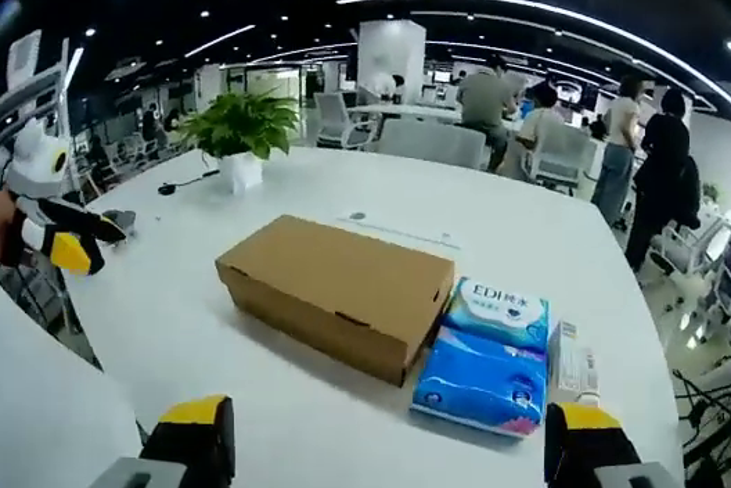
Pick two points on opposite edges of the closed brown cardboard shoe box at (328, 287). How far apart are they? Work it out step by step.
True span ≈ 16.9 cm
Opposite edges: (304, 342), (353, 234)
Apparent span = √((353 - 304)² + (342 - 234)²) = 119 px
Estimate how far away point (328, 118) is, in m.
2.37
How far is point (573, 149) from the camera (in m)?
1.80
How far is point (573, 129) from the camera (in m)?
1.72
